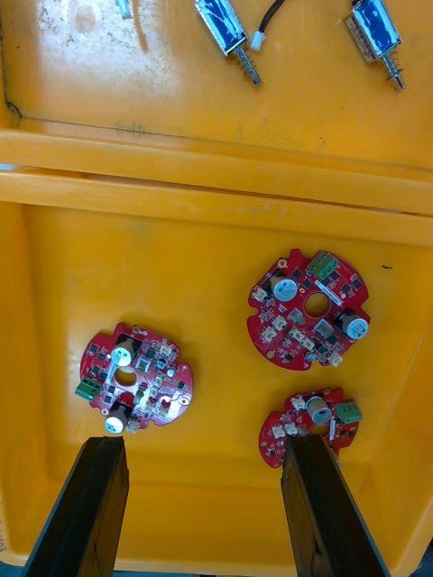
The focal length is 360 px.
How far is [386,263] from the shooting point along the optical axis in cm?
25.6

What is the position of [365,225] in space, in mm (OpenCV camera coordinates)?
(79, -27, 178)

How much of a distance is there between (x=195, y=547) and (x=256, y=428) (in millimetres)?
112

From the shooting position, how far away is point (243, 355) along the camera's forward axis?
0.282 meters

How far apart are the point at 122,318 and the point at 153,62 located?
172mm

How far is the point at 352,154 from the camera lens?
0.740 feet

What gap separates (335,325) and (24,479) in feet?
0.912

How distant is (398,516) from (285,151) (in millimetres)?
313

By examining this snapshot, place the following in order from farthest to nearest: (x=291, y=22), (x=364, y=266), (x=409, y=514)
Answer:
(x=409, y=514) > (x=364, y=266) > (x=291, y=22)

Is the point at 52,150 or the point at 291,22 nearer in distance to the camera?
the point at 52,150

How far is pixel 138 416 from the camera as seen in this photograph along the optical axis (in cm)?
29.0

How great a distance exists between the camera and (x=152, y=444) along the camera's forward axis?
318 millimetres

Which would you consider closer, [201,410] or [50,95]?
[50,95]

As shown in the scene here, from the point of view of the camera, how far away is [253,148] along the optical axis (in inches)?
8.79

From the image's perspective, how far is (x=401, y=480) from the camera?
0.296 m

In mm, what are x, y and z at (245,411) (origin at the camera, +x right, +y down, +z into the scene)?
(33, 114, 305)

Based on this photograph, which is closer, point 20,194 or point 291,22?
point 20,194

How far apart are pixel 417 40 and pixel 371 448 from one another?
323 millimetres

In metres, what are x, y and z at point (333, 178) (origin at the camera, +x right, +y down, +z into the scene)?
(0.060, -0.049, 0.169)

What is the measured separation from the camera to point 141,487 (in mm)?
332

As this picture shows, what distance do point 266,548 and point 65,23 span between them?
416 millimetres

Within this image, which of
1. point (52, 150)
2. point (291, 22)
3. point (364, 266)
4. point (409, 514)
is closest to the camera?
point (52, 150)

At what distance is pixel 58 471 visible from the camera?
332 mm
